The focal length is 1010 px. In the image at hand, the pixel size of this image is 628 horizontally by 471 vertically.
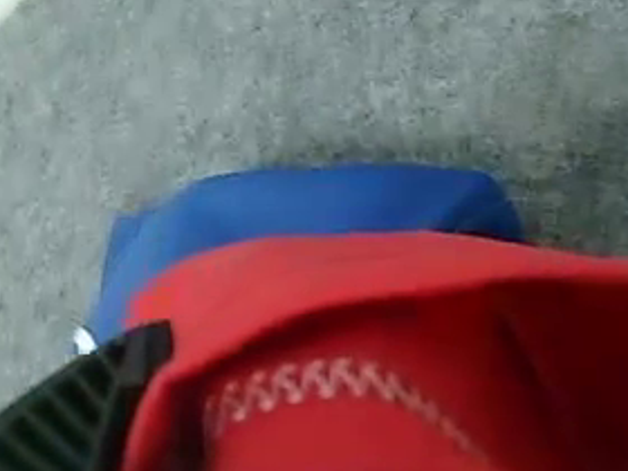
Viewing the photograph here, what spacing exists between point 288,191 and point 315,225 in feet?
0.044

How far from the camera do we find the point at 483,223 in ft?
0.835

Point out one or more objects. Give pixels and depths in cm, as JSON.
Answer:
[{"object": "blue shirt", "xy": [288, 218], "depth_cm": 25.6}]

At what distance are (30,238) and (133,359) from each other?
276 millimetres

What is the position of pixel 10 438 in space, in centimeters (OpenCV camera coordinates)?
(-3.2, 2.1, 10.5)

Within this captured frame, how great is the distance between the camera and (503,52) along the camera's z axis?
311mm

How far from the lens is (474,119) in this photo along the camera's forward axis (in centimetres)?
30.8

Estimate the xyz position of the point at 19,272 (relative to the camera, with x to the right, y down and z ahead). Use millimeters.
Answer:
(-113, 14, 383)

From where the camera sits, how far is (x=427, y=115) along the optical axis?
12.47 inches

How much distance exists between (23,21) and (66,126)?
0.068 meters

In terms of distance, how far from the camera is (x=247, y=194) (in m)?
0.265

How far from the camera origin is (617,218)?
0.913ft

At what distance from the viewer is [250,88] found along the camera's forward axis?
0.355 metres

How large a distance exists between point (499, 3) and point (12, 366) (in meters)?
0.213

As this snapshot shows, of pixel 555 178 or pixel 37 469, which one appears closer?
pixel 37 469

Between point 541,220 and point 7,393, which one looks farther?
point 7,393

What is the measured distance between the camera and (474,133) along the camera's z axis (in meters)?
0.307

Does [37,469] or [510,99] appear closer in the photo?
[37,469]
